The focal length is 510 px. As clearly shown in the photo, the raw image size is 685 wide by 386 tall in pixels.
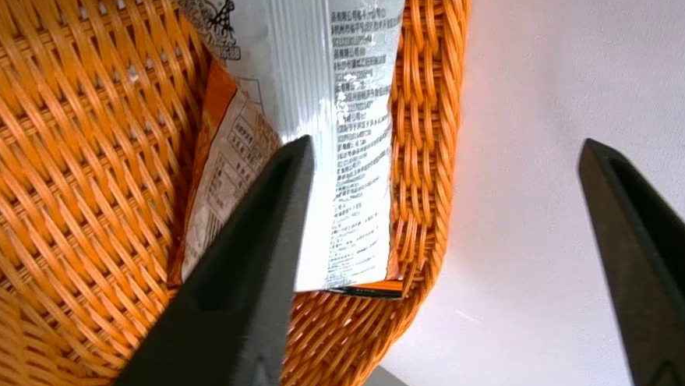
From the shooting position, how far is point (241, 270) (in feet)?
0.286

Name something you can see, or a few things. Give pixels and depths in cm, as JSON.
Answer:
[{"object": "orange-and-white snack packet", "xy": [336, 52], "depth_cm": 13.4}]

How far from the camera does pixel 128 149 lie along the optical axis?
18.7 centimetres

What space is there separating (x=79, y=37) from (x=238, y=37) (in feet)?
0.202

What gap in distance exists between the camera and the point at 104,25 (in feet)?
0.535

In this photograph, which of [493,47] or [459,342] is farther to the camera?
[459,342]

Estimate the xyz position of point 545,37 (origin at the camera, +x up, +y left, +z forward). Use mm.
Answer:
(57, -75, 177)

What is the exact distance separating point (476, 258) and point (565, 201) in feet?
0.253

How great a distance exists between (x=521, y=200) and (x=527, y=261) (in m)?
0.043

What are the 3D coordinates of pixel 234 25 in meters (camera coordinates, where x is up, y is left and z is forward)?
(0.041, 0.026, 0.126)

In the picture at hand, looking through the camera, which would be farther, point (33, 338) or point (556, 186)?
point (556, 186)

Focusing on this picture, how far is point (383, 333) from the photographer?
10.19 inches

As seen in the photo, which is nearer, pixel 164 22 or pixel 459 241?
pixel 164 22

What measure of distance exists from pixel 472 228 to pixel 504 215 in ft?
0.082

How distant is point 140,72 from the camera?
0.178 metres

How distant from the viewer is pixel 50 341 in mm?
189

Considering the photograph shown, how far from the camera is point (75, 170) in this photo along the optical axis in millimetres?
176

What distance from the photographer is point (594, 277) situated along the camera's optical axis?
23.3 cm
